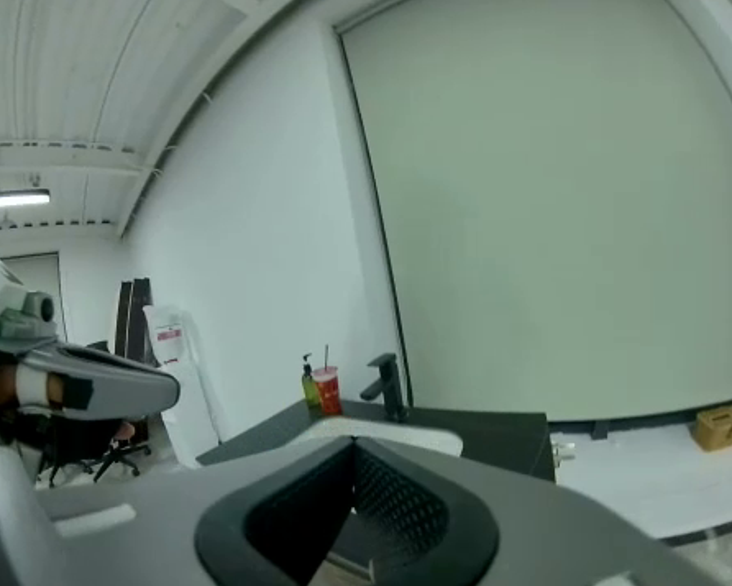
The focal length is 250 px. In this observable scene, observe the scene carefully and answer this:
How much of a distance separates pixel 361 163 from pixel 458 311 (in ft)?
2.26

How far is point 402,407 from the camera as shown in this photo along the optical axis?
2.128ft

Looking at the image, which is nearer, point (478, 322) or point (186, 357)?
point (478, 322)

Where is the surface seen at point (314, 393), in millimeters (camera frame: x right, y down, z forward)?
(-169, 328, 755)

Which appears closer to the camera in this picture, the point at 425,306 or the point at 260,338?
the point at 425,306

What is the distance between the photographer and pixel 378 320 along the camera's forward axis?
2.876 ft

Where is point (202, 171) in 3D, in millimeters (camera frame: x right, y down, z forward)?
(-1035, -803, 1336)

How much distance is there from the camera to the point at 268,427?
63.7 centimetres

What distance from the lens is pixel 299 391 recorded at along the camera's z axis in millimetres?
1047

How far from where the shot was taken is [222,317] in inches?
51.69

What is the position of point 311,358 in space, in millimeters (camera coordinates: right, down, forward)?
(-230, 274, 989)

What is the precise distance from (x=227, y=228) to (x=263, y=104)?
0.68m

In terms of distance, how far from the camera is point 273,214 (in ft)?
3.38

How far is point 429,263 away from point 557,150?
57.9 centimetres

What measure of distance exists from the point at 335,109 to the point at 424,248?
648mm

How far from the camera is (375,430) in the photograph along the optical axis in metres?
0.60

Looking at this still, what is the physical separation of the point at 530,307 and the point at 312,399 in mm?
779

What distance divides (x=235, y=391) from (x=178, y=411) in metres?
0.57

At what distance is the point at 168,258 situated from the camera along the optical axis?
1.71 meters

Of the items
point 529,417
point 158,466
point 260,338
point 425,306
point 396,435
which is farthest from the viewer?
point 158,466

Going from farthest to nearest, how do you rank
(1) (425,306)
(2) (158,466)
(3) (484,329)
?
(2) (158,466)
(1) (425,306)
(3) (484,329)

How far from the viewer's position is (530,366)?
2.372ft

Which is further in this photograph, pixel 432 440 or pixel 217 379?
pixel 217 379
